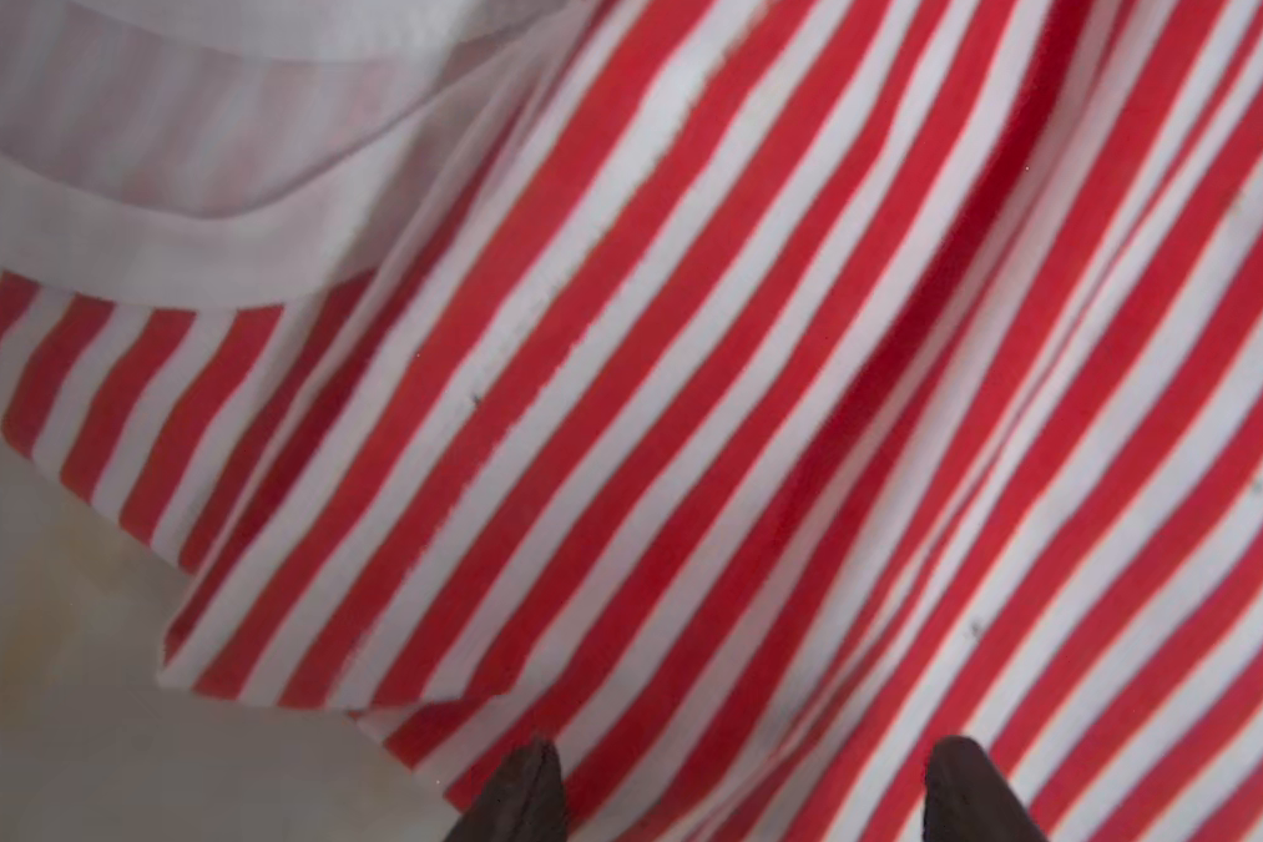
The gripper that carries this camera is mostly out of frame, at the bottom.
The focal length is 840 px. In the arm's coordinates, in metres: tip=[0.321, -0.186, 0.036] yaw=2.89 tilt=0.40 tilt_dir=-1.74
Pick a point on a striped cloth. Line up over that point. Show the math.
Striped cloth: pixel (1132, 285)
Spot straight below the gripper: (728, 711)
Gap right in the image ~ 0.053 m
Gap up in the image ~ 0.055 m
Image right, in the arm's axes = (cos(yaw), sin(yaw)) = (cos(2.89), sin(2.89)) = (-0.969, 0.249)
Image up, in the arm's axes = (-sin(yaw), cos(yaw)) = (-0.249, -0.969)
Move = gap right * image right + gap up * image up = 0.053 * (-0.969, 0.249) + 0.055 * (-0.249, -0.969) = (-0.065, -0.040) m
New position = tip + move = (0.321, -0.186) + (-0.065, -0.040) = (0.256, -0.226) m
Length of the move = sqrt((-0.065)**2 + (-0.040)**2) = 0.076 m
Lined up to begin with (within 0.02 m)? 0.076 >= 0.02, so no
